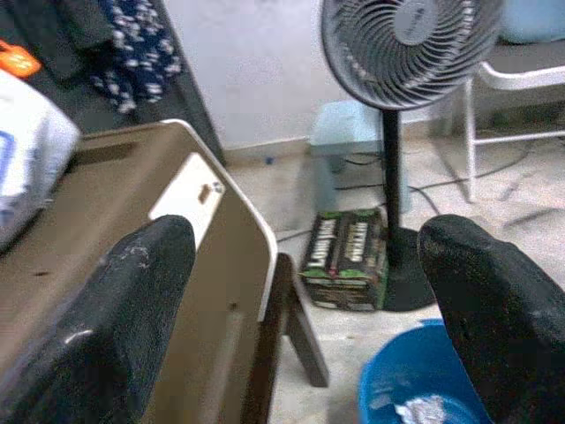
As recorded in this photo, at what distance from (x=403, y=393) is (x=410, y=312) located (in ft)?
0.719

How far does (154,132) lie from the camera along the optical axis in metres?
0.338

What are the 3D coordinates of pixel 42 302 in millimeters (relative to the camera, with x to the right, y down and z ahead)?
(-138, 51, 204)

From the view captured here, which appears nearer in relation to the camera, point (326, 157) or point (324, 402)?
point (324, 402)

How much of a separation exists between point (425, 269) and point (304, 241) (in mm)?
1032

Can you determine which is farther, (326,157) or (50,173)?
(326,157)

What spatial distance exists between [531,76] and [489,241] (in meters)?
1.011

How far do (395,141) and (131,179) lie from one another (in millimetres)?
597

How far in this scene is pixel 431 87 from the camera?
0.549 meters

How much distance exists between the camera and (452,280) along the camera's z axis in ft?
0.275

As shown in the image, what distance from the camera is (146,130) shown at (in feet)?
1.144

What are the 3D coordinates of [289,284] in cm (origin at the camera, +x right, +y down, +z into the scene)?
(0.6, 10.5, 52.6)

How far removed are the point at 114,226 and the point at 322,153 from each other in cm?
88.3

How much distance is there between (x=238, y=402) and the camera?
1.001ft

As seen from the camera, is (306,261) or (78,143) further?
(306,261)

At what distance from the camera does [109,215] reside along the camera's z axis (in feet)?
0.836

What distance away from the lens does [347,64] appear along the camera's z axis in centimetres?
54.2

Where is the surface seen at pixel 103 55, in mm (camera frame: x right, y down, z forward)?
(-429, -373, 845)

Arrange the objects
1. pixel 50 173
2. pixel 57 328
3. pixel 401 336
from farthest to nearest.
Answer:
pixel 401 336 → pixel 50 173 → pixel 57 328

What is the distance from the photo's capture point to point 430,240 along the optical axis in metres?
0.096

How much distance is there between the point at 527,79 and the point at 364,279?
2.054 ft

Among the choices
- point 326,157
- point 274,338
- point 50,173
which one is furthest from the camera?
point 326,157

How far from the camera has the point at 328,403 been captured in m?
0.789
